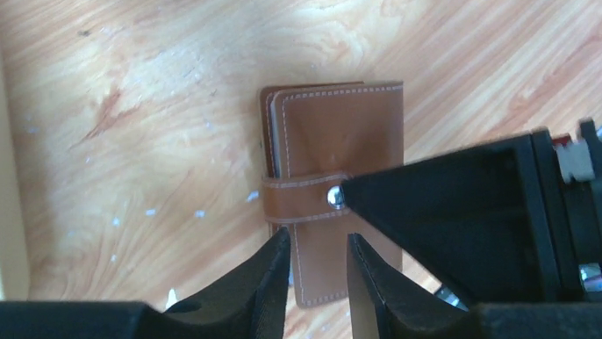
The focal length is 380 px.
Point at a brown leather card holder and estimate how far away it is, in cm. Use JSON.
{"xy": [333, 123], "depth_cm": 17.0}
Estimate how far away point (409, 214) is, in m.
0.153
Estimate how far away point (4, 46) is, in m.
0.132
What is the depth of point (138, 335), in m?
0.035
